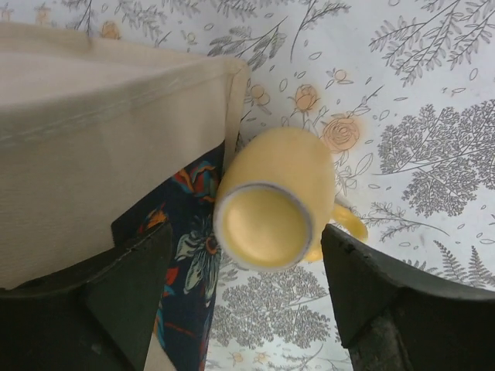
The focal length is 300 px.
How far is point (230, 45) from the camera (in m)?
0.233
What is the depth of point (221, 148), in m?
0.218
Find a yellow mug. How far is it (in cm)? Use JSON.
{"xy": [275, 206], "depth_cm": 15.7}
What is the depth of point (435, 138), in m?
0.221
